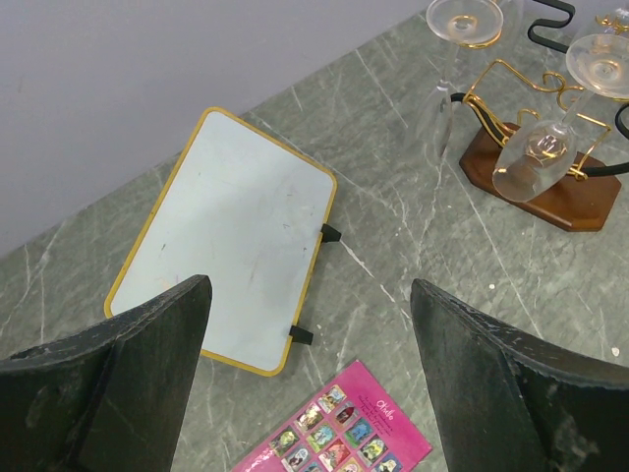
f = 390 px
Input: To separate the booklet at 350,428 from the gripper, is it good advice to move the booklet at 350,428 toward the camera image's left?
Output: no
Input: If you cropped rows off the top of the photo one at a time, which of the booklet at 350,428 or the stem at 577,107 would disappear first?
Output: the stem
Input: If you cropped inward from the left edge of this photo, which would be cut off first, the stem at 577,107 or the booklet at 350,428?
Output: the booklet
